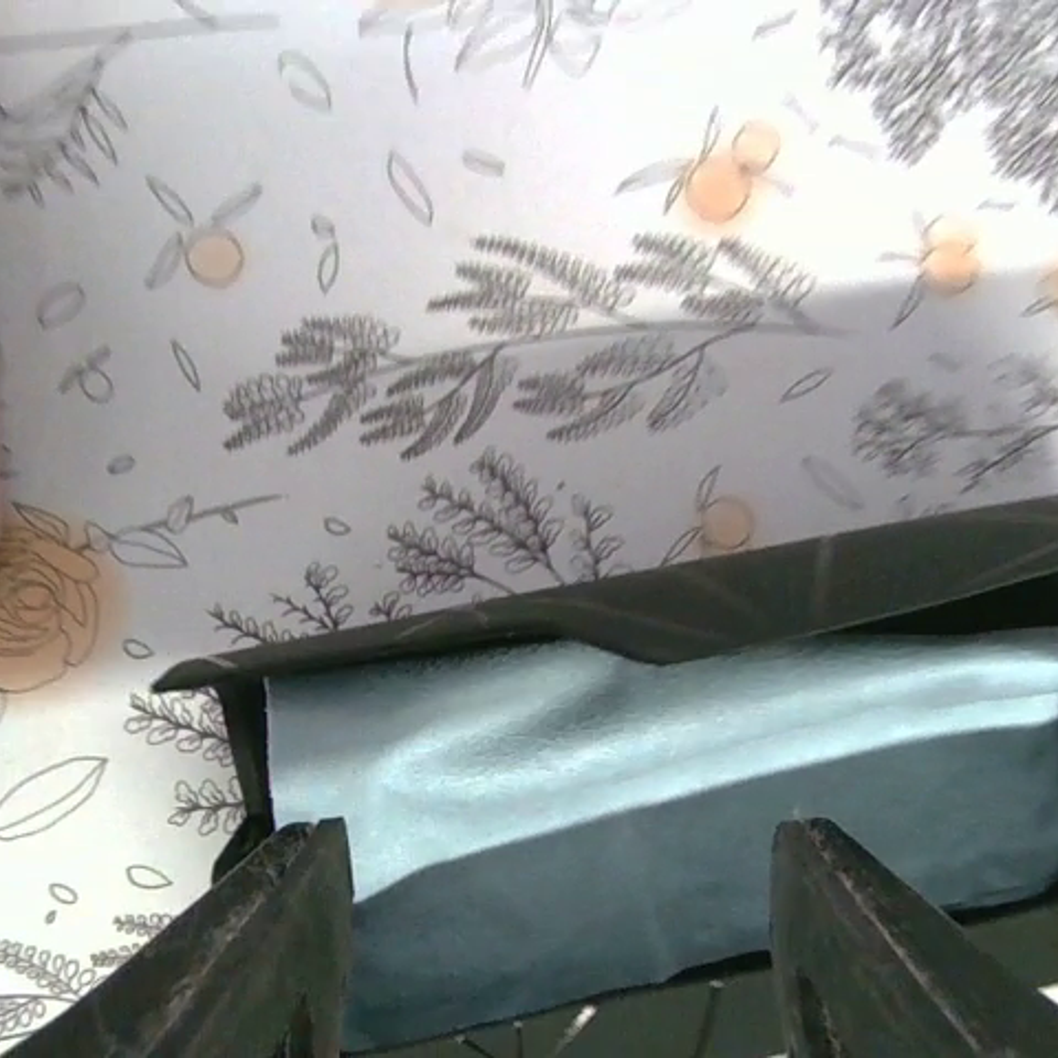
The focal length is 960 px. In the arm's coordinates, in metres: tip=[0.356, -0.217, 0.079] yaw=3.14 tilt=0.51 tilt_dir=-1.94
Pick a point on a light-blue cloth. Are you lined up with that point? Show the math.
Light-blue cloth: at (560, 783)
Where the gripper would land: (507, 786)
Offset right in the image ≈ 0.009 m
Offset up in the image ≈ -0.002 m
Image right, in the arm's axes = (cos(yaw), sin(yaw)) = (cos(3.14), sin(3.14)) = (-1.000, 0.002)
Image up, in the arm's axes = (-sin(yaw), cos(yaw)) = (-0.002, -1.000)
Move = offset right × image right + offset up × image up = 0.009 × (-1.000, 0.002) + (-0.002) × (-0.002, -1.000) = (-0.009, 0.002) m
Goal = tip + move = (0.356, -0.217) + (-0.009, 0.002) = (0.347, -0.215) m
Distance to move = √((-0.009)² + 0.002²) = 0.009 m
Lined up (within 0.02 m)? 0.009 < 0.02, so yes
